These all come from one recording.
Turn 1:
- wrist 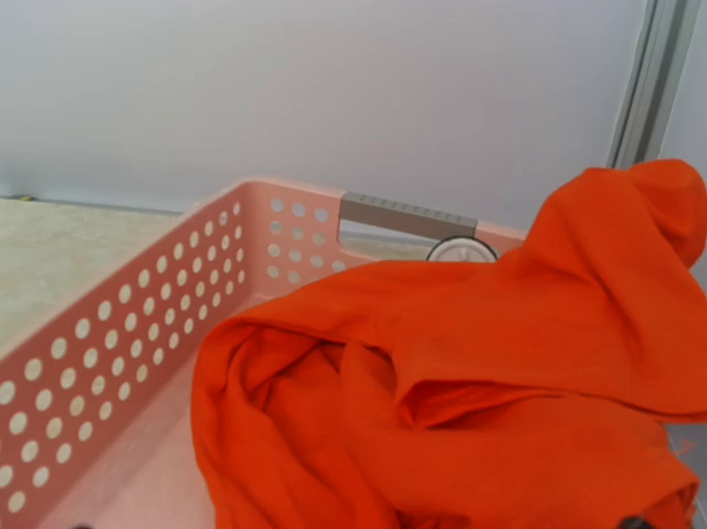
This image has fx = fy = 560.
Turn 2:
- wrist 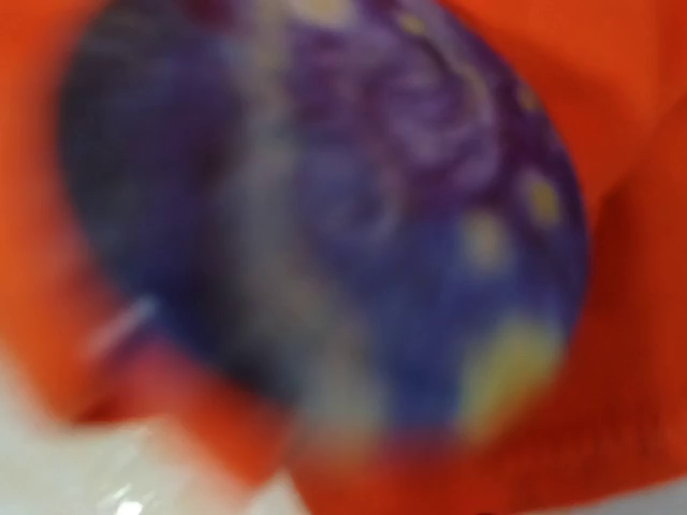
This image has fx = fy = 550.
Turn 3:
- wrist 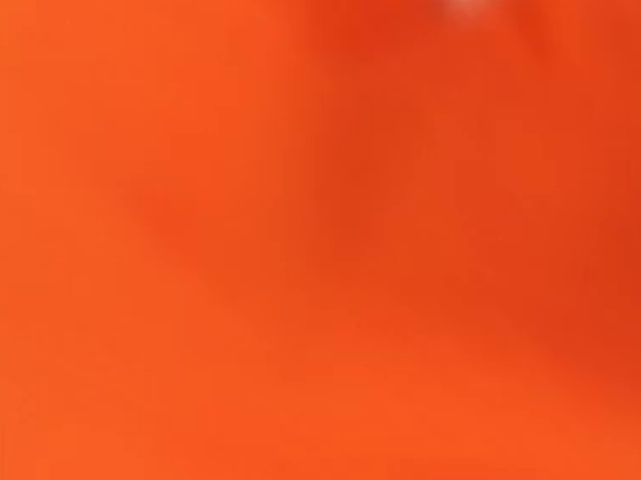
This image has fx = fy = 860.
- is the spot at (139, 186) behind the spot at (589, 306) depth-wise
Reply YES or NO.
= YES.
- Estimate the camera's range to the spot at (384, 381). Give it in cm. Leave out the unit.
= 15.8
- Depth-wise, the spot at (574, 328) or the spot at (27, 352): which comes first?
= spot at (574, 328)
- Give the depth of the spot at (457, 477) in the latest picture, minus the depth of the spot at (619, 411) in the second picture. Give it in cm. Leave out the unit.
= 6.9
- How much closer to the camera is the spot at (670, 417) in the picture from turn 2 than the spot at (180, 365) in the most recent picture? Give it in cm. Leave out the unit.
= 8.5
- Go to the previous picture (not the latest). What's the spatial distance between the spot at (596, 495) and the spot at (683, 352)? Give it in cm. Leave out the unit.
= 3.2
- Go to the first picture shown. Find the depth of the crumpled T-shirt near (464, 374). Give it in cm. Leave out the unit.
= 18.7
